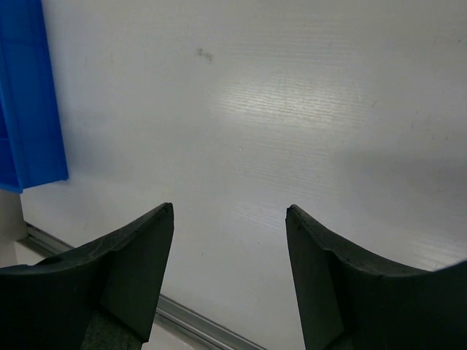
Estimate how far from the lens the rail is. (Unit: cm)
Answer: 46.3 centimetres.
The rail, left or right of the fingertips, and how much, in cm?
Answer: 6.4 centimetres to the left.
